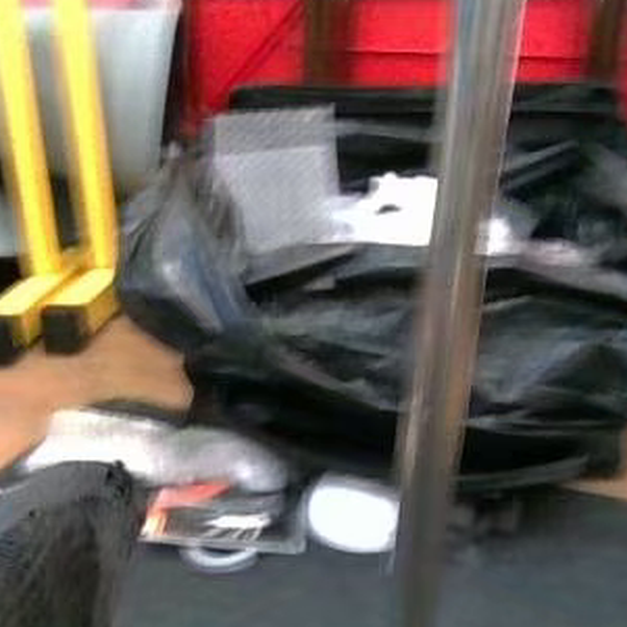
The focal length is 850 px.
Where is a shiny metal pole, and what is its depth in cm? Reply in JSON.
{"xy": [486, 7], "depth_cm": 19.2}
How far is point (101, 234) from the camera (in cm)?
117.9
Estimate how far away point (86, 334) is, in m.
1.100
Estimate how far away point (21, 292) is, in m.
1.123
